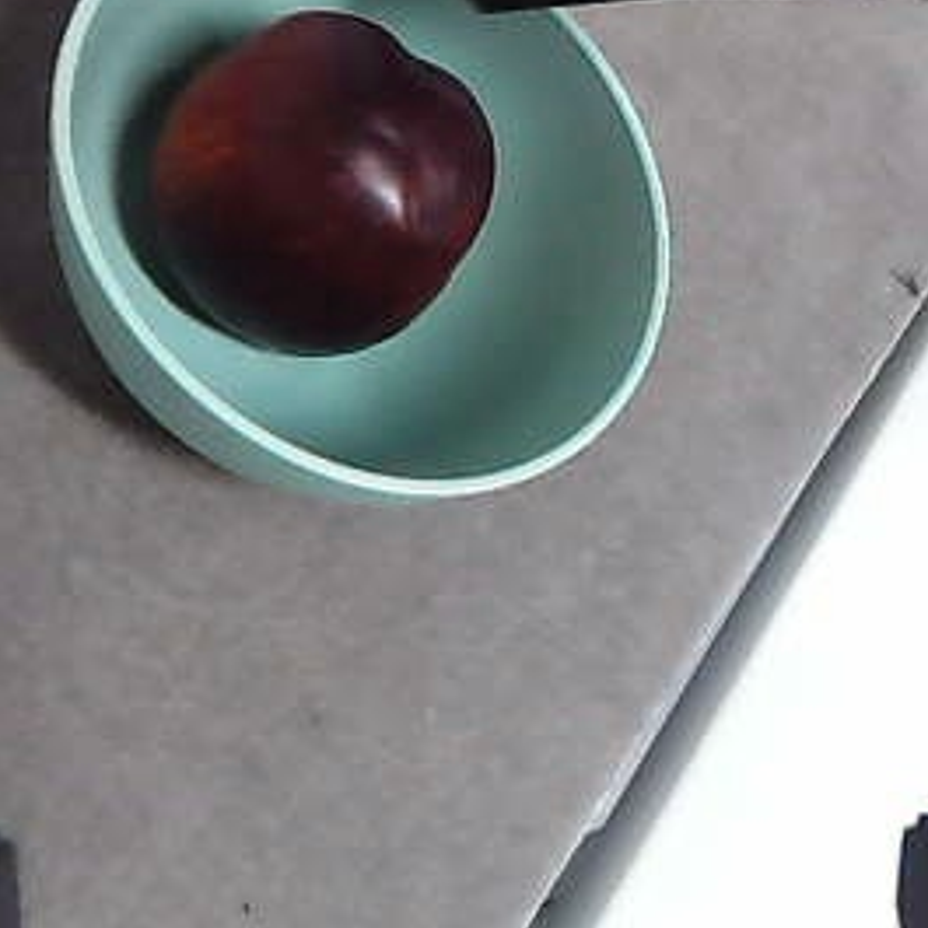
If a grasp were aimed at the exact centre of this view, on which side of the glossy maroon plum would the gripper close, left or right?
right
Before grasping, the arm should get the glossy maroon plum into the image centre. Should the camera yaw right or left?
left
